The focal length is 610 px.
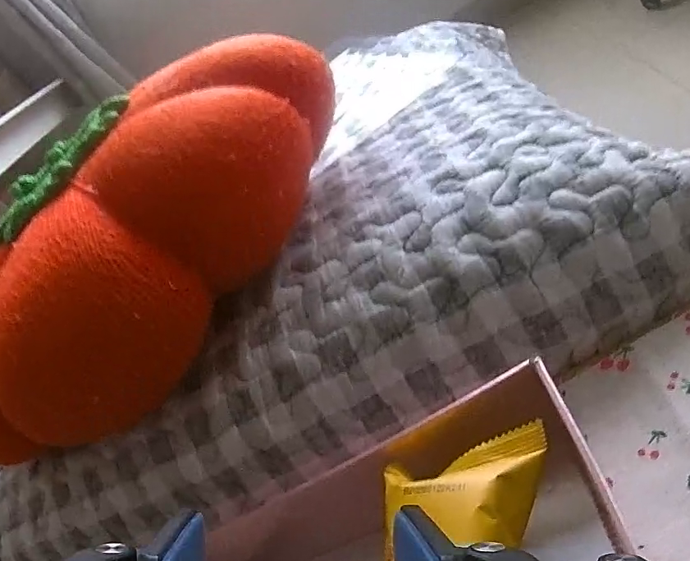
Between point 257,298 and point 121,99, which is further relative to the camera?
point 121,99

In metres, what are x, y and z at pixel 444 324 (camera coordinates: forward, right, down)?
(0.283, 0.046, 0.020)

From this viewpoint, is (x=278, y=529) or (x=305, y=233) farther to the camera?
(x=305, y=233)

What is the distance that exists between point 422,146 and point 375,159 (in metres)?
0.04

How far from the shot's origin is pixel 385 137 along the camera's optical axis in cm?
43.5

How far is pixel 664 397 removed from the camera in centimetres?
22.9

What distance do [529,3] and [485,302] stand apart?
6.403ft

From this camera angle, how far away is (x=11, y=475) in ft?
1.33

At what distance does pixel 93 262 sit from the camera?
0.28 m

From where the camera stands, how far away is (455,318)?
282 millimetres

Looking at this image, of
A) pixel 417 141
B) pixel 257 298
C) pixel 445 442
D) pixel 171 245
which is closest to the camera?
pixel 445 442

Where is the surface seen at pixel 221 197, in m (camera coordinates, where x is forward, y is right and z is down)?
(0.300, -0.060, -0.042)

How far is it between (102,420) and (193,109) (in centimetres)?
17.7

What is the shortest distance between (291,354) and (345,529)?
0.10m

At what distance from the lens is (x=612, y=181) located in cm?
27.2

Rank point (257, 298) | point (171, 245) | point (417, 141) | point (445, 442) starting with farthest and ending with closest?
point (417, 141) > point (257, 298) > point (171, 245) > point (445, 442)

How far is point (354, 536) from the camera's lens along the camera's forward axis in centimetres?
26.2

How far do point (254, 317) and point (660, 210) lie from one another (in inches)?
8.76

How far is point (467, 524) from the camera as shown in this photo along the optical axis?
0.619ft

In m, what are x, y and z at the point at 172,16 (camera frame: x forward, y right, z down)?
(1.859, -0.549, -0.897)

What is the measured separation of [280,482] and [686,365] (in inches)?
8.29

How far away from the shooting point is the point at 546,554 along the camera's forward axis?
8.18 inches

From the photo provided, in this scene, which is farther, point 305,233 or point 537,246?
point 305,233
